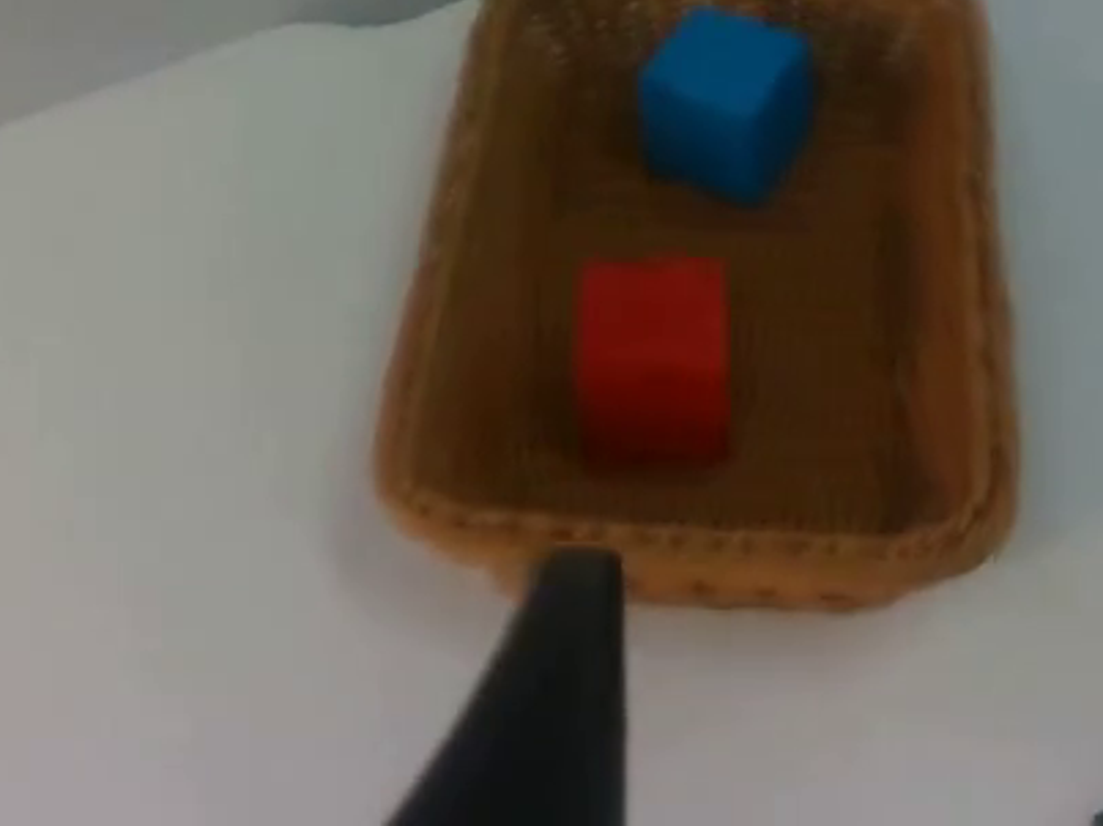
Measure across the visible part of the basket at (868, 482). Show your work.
True size ≈ 19.4 cm
Edge pixels: (416, 273), (1002, 281)
Size in pixels = √((1002 − 416)² + (281 − 273)²) = 586 px
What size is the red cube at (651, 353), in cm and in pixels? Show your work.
True size ≈ 6.7 cm
Edge pixels: (651, 261), (651, 460)
Size in pixels = 460 − 261 = 199 px
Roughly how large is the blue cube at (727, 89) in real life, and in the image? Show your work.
True size ≈ 6.7 cm
Edge pixels: (696, 183), (751, 20)
Size in pixels = √((751 − 696)² + (183 − 20)²) = 172 px
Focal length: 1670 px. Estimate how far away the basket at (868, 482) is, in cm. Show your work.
Depth = focal length × true size ÷ size in pixels = 1670 × 19.4 ÷ 586 = 55.3 cm
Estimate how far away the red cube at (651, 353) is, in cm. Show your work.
Depth = focal length × true size ÷ size in pixels = 1670 × 6.7 ÷ 199 = 56.2 cm
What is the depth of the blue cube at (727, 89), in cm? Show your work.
Depth = focal length × true size ÷ size in pixels = 1670 × 6.7 ÷ 172 = 65.1 cm
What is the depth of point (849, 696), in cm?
52.1
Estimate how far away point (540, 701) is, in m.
0.091
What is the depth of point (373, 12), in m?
0.794
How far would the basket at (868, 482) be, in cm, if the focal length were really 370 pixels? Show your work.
Depth = focal length × true size ÷ size in pixels = 370 × 19.4 ÷ 586 = 12.2 cm
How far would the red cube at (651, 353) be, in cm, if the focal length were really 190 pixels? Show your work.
Depth = focal length × true size ÷ size in pixels = 190 × 6.7 ÷ 199 = 6.4 cm
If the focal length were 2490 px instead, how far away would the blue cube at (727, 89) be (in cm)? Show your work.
Depth = focal length × true size ÷ size in pixels = 2490 × 6.7 ÷ 172 = 97.0 cm
